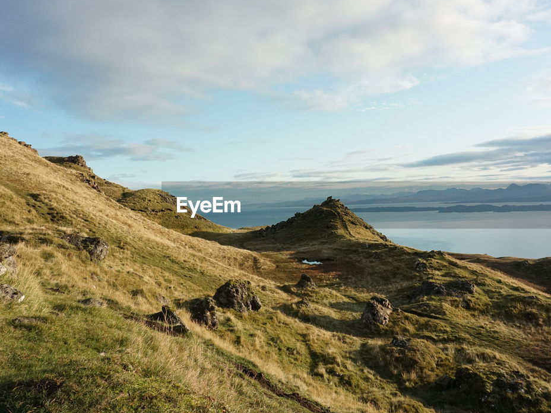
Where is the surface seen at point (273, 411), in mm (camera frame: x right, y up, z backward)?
(-53, -5973, -9091)

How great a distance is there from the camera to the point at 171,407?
594 cm

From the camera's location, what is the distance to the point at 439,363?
21.0 m

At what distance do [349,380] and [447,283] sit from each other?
27686 millimetres

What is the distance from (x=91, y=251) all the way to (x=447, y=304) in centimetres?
3505

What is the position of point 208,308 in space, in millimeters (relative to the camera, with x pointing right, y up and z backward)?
(-4000, -6174, -18767)

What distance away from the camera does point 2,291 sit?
10364mm

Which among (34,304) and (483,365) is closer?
(34,304)

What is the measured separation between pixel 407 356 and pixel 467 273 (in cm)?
2946

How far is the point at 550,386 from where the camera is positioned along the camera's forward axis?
1672 cm

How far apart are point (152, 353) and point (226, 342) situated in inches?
325

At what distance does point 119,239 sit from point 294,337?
2208 centimetres

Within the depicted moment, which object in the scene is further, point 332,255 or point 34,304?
point 332,255

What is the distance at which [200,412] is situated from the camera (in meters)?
6.24

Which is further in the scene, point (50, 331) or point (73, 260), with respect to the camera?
point (73, 260)

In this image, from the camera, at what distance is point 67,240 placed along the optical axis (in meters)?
24.2

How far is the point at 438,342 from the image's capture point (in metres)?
26.1

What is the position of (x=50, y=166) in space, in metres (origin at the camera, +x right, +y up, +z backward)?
(-46.63, 8.26, -64.75)

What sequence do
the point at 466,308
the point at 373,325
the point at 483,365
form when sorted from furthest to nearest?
the point at 466,308
the point at 373,325
the point at 483,365

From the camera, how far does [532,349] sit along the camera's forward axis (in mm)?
24381

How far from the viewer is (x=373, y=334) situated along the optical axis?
27.5 metres

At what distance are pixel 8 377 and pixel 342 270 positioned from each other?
51.2m

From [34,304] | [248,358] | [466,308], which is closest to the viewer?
[34,304]
